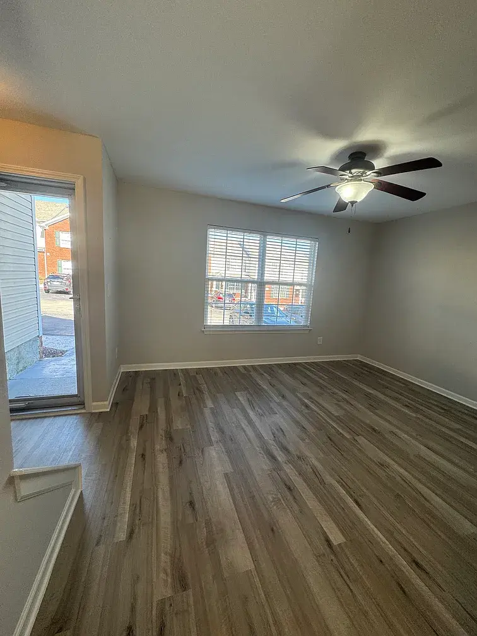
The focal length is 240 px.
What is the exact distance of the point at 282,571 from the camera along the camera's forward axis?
1.18 m

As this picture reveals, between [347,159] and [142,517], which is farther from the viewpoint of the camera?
[347,159]

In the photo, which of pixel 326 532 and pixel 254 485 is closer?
pixel 326 532

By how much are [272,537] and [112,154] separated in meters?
3.35

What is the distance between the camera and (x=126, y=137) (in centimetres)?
208

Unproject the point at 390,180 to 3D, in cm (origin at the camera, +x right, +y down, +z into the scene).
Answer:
(166, -150, 266)

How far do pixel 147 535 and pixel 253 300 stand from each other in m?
3.16

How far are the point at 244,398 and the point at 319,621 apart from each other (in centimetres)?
194

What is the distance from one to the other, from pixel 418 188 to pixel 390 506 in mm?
3176

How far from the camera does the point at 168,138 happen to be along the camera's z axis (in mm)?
2041

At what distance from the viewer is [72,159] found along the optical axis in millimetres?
2104

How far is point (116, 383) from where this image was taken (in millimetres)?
3010

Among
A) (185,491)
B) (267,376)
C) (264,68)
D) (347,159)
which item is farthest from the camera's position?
(267,376)

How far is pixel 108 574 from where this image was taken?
1126mm

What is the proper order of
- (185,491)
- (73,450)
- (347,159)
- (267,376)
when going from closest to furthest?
(185,491) → (73,450) → (347,159) → (267,376)

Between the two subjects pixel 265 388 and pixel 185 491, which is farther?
pixel 265 388

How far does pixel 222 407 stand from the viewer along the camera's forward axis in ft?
8.75

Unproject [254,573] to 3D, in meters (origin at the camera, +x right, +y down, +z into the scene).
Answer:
(0.08, 1.23, 1.17)

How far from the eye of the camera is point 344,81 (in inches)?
53.4

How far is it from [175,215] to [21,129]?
170cm

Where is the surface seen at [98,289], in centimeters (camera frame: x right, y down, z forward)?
(-136, -28, 235)

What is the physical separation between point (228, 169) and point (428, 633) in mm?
3370

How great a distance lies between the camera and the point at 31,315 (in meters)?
2.64
